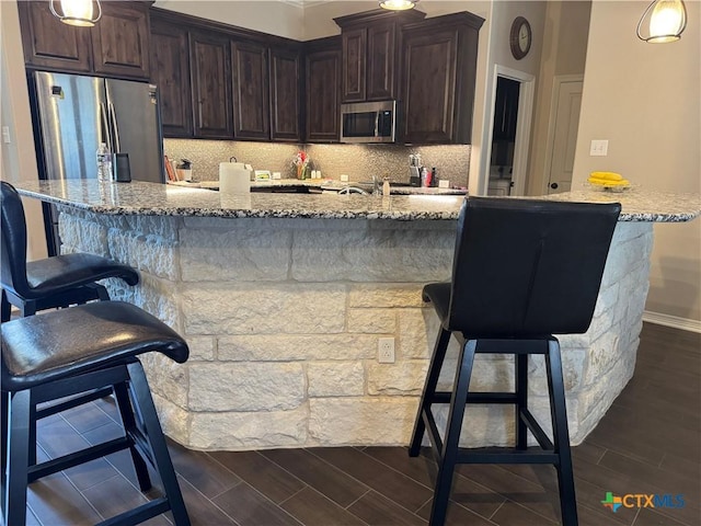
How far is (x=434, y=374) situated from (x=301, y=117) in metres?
4.27

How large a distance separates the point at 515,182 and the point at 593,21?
182 centimetres

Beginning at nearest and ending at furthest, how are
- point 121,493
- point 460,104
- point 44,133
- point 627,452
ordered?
point 121,493 → point 627,452 → point 44,133 → point 460,104

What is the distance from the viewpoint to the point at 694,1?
130 inches

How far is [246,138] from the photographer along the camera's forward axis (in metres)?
5.03

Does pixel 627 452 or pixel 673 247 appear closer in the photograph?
pixel 627 452

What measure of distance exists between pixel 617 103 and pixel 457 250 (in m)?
3.20

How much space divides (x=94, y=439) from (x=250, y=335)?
858 mm

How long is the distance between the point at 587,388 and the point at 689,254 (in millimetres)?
2169

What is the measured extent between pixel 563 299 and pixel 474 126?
3.30m

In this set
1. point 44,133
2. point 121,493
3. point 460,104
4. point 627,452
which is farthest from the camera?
point 460,104

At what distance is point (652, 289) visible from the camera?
12.4 feet

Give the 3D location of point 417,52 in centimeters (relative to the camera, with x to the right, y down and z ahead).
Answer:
(61, -191, 438)

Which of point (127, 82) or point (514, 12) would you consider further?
point (514, 12)

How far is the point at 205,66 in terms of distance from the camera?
4.60 m

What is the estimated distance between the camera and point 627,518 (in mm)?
1703

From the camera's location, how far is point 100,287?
2.05 metres

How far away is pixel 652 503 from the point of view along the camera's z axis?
1787 mm

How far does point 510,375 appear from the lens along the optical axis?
80.1 inches

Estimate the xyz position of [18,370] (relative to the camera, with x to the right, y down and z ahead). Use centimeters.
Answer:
(-77, 25, 112)

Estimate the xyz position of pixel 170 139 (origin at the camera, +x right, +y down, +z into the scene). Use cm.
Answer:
(-176, -120, 473)

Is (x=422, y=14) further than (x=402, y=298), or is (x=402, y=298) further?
(x=422, y=14)

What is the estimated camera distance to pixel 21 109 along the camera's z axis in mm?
3348
